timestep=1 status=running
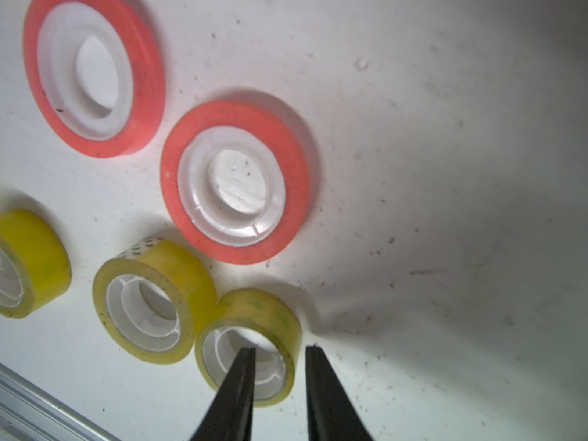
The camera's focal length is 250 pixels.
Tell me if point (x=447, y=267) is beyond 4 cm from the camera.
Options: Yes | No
Yes
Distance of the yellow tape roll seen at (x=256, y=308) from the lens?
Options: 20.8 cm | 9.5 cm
9.5 cm
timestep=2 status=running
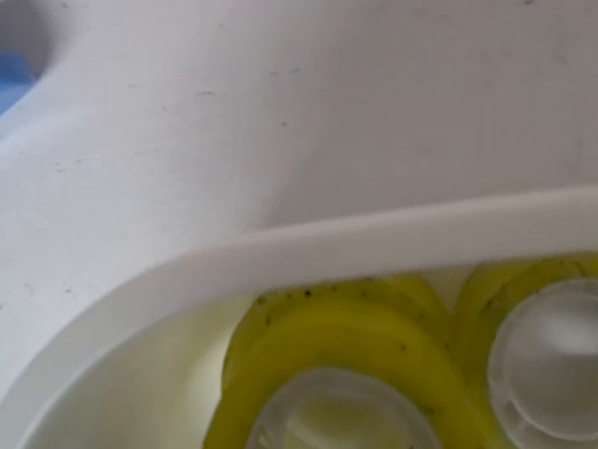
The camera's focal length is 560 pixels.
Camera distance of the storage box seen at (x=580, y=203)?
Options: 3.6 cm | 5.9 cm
5.9 cm
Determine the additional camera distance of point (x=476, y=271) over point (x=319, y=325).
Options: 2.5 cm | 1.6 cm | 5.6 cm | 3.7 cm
3.7 cm
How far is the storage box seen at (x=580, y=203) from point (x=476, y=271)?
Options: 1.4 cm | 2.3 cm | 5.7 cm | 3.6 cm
5.7 cm
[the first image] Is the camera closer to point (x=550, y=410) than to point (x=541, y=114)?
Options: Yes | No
No
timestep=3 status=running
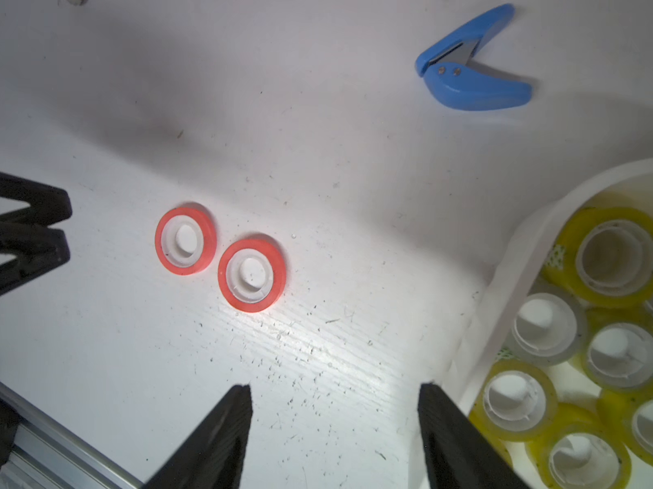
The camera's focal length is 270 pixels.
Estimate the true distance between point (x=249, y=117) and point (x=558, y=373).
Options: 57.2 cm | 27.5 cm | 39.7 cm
27.5 cm
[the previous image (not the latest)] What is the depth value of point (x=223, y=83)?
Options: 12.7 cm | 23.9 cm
12.7 cm
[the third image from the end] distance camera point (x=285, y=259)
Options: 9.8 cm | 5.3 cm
9.8 cm
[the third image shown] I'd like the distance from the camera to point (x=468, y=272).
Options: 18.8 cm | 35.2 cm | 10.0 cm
18.8 cm
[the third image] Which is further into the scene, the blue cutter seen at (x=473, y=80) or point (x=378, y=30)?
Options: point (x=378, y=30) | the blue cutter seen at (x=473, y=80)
point (x=378, y=30)
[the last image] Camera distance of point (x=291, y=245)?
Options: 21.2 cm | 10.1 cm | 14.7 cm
21.2 cm
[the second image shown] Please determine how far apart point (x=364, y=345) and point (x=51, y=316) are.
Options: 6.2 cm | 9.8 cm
9.8 cm
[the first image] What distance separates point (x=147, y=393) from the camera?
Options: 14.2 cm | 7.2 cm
14.2 cm
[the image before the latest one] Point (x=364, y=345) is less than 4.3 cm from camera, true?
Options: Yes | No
No
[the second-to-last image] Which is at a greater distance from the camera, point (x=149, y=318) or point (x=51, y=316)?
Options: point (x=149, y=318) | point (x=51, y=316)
point (x=51, y=316)
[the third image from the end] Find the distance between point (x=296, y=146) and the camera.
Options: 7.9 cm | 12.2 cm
7.9 cm
